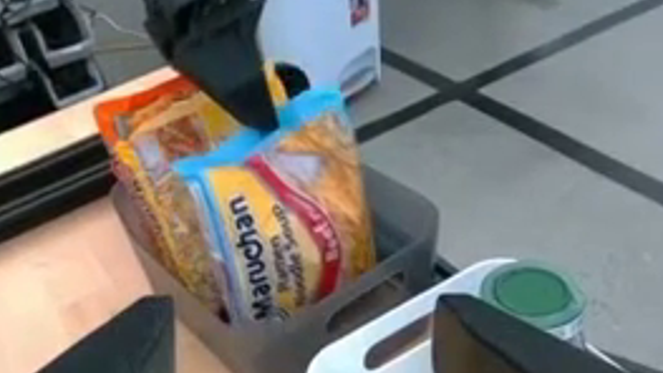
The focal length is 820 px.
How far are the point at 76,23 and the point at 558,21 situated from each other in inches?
61.10

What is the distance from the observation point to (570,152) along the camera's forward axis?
215.6cm

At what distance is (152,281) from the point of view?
56.4cm

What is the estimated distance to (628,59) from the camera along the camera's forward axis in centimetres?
252.0

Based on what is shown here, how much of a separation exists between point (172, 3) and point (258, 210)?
0.426 ft

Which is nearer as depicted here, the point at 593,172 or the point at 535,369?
the point at 535,369

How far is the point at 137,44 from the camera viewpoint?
3048 mm

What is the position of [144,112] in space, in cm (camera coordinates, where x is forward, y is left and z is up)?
(51.8, 12.2, 4.8)

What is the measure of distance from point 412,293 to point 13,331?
28.5 cm

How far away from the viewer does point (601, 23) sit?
272.6 cm

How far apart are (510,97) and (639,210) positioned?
0.608 meters

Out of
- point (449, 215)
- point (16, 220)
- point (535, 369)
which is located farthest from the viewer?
point (449, 215)

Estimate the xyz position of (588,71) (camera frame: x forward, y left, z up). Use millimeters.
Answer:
(2481, -733, 334)

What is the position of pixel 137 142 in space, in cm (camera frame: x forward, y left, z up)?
(50.1, 12.3, 2.8)

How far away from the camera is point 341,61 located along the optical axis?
2.400 meters

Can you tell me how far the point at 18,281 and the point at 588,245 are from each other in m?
1.484

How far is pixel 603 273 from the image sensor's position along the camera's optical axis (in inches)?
70.35

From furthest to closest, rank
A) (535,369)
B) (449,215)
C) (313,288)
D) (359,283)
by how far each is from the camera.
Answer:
(449,215), (313,288), (359,283), (535,369)

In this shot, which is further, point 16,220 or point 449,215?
point 449,215

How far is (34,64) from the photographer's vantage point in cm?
223.5

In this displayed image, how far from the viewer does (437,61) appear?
2.665 m
